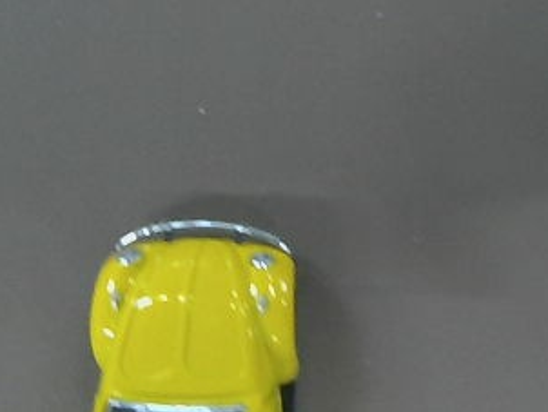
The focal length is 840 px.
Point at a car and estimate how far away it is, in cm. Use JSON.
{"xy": [193, 302], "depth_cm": 19.1}
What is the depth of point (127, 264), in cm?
19.8
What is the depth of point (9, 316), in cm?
21.6
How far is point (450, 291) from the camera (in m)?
0.21
